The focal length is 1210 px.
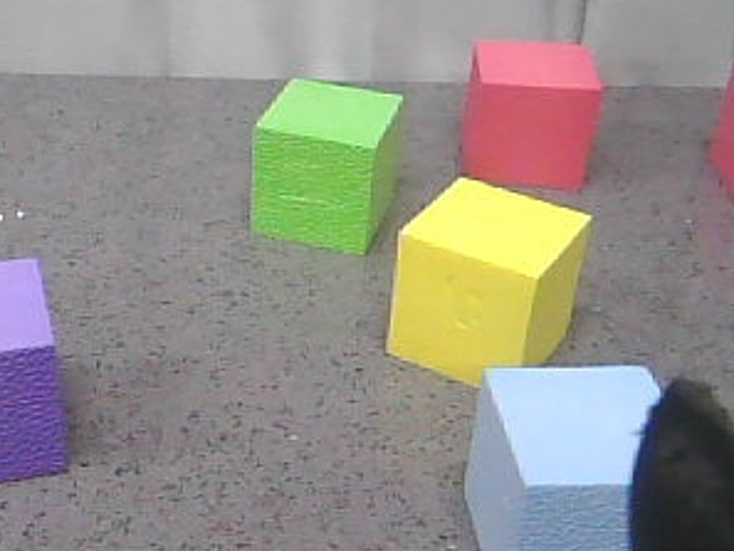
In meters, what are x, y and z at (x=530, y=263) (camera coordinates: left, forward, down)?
(-0.063, 0.482, -0.005)

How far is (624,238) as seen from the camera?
2.058 ft

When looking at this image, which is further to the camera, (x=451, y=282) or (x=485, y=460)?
(x=451, y=282)

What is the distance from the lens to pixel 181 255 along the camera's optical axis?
0.580m

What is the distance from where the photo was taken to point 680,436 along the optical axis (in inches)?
3.83

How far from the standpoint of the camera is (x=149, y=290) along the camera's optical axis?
554mm

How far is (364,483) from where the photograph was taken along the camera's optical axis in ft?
1.502

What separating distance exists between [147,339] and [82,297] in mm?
45

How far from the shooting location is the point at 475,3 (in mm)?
754

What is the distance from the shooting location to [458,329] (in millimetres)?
503

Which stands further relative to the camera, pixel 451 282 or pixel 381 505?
pixel 451 282

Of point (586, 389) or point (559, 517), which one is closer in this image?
point (559, 517)

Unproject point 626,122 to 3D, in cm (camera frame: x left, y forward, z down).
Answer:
(-15.3, 74.3, -9.1)

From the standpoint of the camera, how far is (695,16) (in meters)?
0.767

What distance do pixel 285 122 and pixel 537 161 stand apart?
15.2 centimetres

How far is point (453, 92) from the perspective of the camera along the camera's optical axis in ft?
2.509

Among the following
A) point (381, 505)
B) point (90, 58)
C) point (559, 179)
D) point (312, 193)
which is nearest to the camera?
point (381, 505)

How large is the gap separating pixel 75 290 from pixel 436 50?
31.8cm

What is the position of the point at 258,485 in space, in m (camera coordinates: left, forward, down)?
(0.041, 0.451, 0.078)

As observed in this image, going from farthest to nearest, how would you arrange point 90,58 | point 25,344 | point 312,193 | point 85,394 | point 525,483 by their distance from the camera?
point 90,58 > point 312,193 > point 85,394 > point 25,344 > point 525,483

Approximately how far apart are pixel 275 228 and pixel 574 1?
28.0cm

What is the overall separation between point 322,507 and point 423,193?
0.247m

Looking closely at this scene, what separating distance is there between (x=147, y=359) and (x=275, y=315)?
66mm
